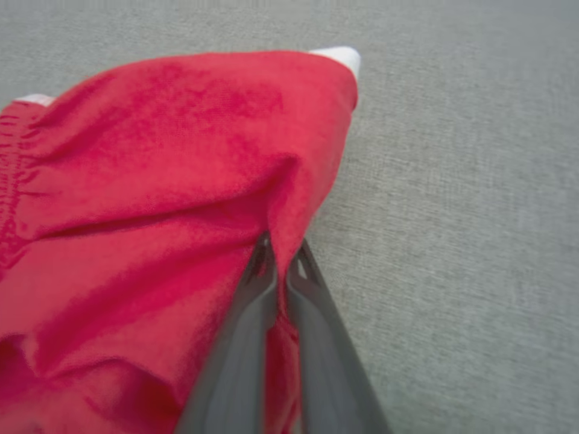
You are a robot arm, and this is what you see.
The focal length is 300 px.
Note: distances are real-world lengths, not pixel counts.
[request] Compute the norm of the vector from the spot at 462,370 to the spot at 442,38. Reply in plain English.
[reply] The segment joining the spot at 462,370 and the spot at 442,38 has a length of 18.8 cm.
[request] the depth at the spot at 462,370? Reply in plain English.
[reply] From where the picture was taken, the spot at 462,370 is about 10.8 cm away.
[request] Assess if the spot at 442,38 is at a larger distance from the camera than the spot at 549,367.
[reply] yes
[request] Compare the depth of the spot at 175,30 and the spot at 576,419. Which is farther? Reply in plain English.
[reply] Between the spot at 175,30 and the spot at 576,419, the more distant from the lens is the spot at 175,30.
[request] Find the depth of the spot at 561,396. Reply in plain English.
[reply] The distance between the camera and the spot at 561,396 comes out to 10.5 cm.
